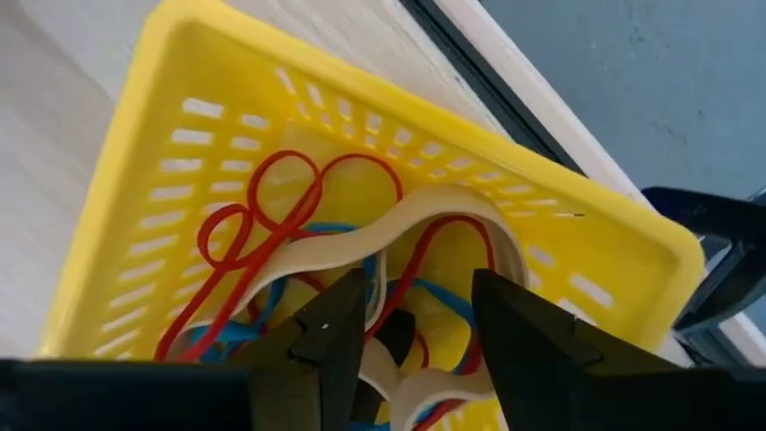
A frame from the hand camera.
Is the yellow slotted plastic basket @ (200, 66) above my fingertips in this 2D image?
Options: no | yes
yes
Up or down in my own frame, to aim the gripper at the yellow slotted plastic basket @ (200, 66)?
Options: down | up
up
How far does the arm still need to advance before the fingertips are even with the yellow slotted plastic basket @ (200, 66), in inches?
0.5 in.
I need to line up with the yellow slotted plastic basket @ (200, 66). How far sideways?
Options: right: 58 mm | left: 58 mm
left: 58 mm
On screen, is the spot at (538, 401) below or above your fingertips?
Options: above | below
below
